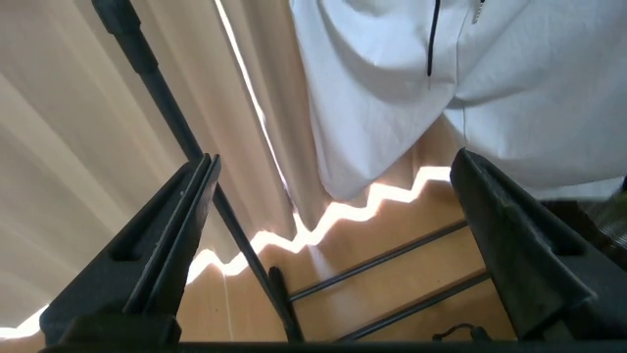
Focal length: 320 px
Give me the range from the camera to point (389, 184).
38.0 inches.
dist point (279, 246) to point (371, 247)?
Best guess: 11.4 inches.
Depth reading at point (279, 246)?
Roughly 39.7 inches from the viewpoint.
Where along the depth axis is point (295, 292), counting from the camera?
Its depth is about 35.6 inches.
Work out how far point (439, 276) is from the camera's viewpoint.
That's 33.8 inches.
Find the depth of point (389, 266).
Somewhere near 35.6 inches.
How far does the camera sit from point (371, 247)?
Roughly 37.4 inches.
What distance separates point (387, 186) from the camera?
I'd estimate 38.7 inches.
